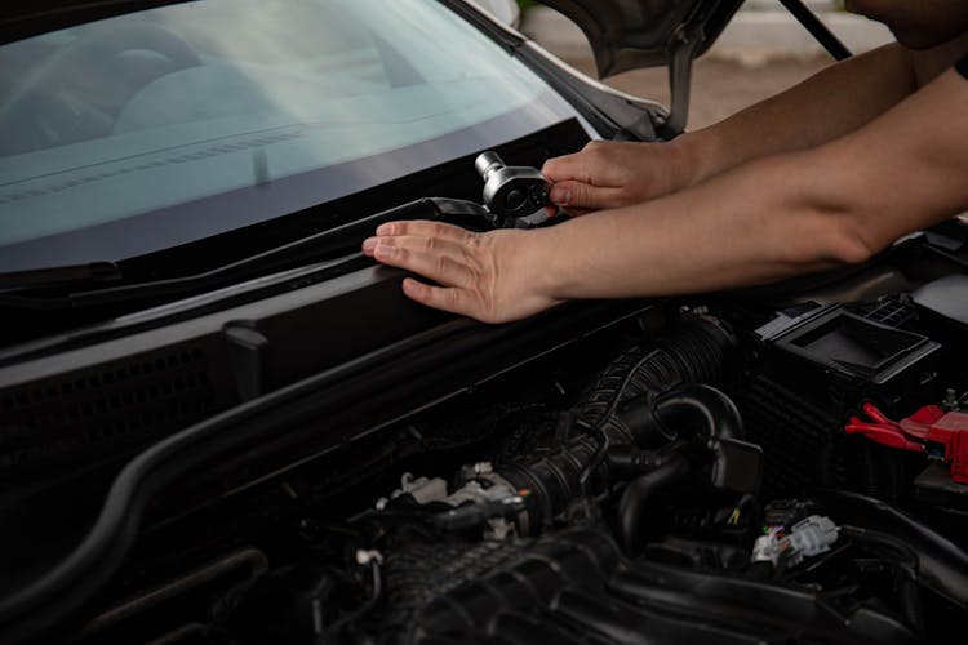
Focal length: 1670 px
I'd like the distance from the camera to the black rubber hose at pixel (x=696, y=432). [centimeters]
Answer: 129.6 cm.
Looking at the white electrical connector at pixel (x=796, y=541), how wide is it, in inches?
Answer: 1.1 in.
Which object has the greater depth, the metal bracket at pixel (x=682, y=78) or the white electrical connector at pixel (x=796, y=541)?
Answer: The metal bracket.
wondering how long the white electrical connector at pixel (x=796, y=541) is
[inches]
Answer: 2.8 in.
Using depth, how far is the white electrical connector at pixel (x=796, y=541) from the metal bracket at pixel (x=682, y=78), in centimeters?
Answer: 54.2 cm.
